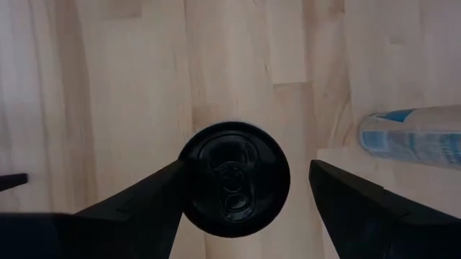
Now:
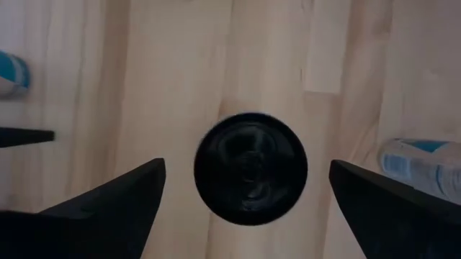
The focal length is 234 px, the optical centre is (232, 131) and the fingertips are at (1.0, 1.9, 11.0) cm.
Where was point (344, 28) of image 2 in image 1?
[300, 15]
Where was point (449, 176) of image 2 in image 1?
[422, 142]
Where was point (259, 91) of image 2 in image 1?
[228, 92]
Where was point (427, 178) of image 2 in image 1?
[403, 147]
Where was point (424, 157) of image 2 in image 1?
[397, 127]
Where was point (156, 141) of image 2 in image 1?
[135, 161]
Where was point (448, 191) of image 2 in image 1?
[422, 155]
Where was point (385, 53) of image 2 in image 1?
[344, 32]
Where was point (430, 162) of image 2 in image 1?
[403, 132]
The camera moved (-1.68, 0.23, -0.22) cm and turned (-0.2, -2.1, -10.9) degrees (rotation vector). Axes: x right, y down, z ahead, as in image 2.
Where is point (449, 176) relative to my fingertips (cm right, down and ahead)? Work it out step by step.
Same point in image 1: (422, 142)
Lens distortion: small
Corrected for the turn = (422, 142) rotated by (0.2, 2.1, 10.9) degrees = (431, 179)
Parallax in x = 431 − 449 = -18 px
Pixels from centre = 431 − 232 = 199 px
Depth = (focal length × move right − pixels from centre × move ahead) ÷ parallax = (234 × (-1.68) − 199 × (-0.22)) ÷ (-18) = (-393.12 − (-43.78)) ÷ (-18) = -349.34 ÷ (-18) = 19.4 cm
Right of the camera ≈ 18.3 cm
Down from the camera ≈ 3.8 cm
From the fingertips = (right, down, depth) − fingertips = (18.3, 3.8, 19.4) − (1.0, 1.9, 11.0) = (17.3, 1.9, 8.4) cm
Between the fingers? no
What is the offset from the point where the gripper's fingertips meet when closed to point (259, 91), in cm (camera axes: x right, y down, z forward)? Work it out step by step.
Same point in image 1: (228, 92)
Lens distortion: small
Corrected for the turn = (228, 92) rotated by (0.2, 2.1, 10.9) degrees = (244, 92)
Parallax in x = 244 − 259 = -15 px
Pixels from centre = 244 − 232 = 12 px
Depth = (focal length × move right − pixels from centre × move ahead) ÷ parallax = (234 × (-1.68) − 12 × (-0.22)) ÷ (-15) = (-393.12 − (-2.64)) ÷ (-15) = -390.48 ÷ (-15) = 26.0 cm
Right of the camera = (x − centre x) × depth ÷ focal length = (259 − 232) × 26.0 ÷ 234 = 3.0 cm
Down from the camera = (y − centre y) × depth ÷ focal length = (91 − 131) × 26.0 ÷ 234 = -4.4 cm
From the fingertips = (right, down, depth) − fingertips = (3.0, -4.4, 26.0) − (1.0, 1.9, 11.0) = (2.0, -6.3, 15.0) cm
Between the fingers? no
